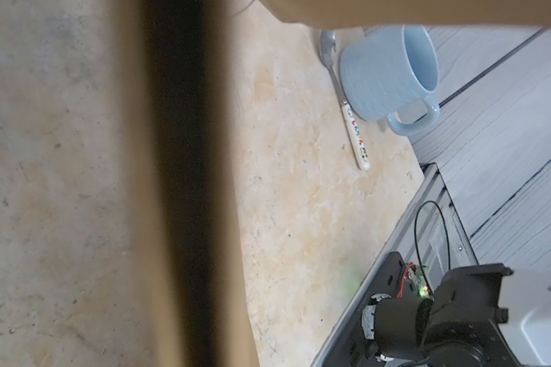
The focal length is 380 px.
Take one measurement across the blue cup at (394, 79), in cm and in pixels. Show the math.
Actual size ≈ 12.8 cm
Endpoints: (342, 81), (438, 79)
Size in pixels = √((438 − 342)² + (81 − 79)²) = 96 px
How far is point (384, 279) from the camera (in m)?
0.473
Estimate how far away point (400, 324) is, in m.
0.401
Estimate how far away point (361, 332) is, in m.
0.427
